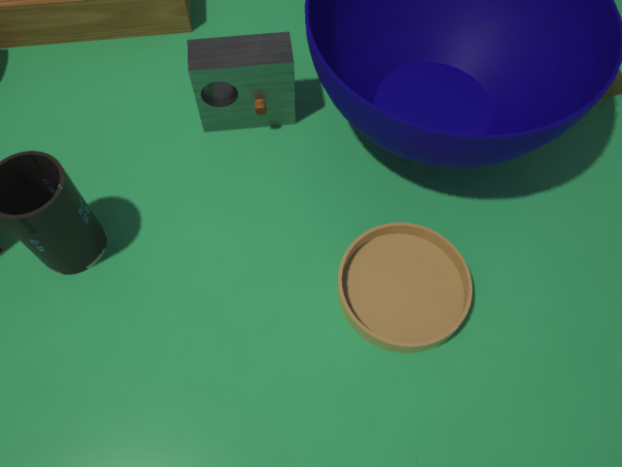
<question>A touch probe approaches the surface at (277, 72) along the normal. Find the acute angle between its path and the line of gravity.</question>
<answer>90 degrees</answer>
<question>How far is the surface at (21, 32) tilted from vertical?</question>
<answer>0 degrees</answer>
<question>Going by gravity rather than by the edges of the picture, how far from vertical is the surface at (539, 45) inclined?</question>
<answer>37 degrees</answer>
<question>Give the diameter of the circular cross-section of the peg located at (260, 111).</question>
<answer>1.0 cm</answer>
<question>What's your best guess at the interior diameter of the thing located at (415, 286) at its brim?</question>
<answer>10.4 cm</answer>
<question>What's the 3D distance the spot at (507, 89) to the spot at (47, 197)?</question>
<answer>43.9 cm</answer>
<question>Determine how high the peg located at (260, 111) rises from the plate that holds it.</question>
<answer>1.0 cm</answer>
